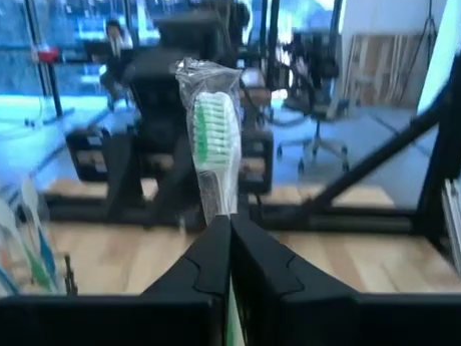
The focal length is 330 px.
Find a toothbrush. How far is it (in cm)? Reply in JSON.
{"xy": [29, 192], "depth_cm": 33.4}
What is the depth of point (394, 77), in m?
3.90
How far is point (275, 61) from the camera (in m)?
2.31
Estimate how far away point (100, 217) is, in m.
0.60
